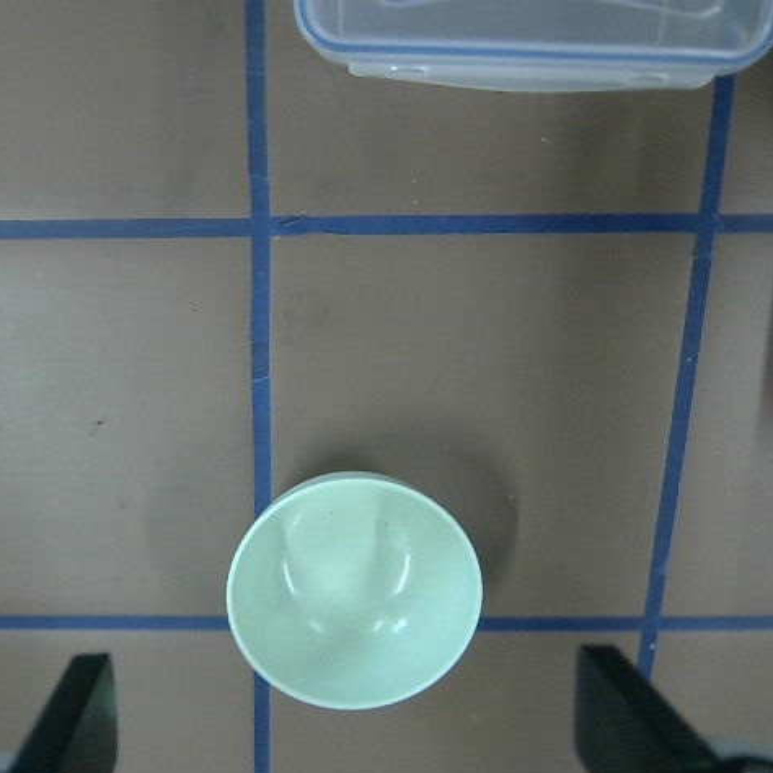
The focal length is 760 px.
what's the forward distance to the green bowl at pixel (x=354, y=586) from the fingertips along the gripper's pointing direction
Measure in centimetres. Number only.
28.5
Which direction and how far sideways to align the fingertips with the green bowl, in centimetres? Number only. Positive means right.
2.9
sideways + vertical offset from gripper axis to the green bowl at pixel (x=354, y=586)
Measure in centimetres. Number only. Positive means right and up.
[2.9, -9.1]
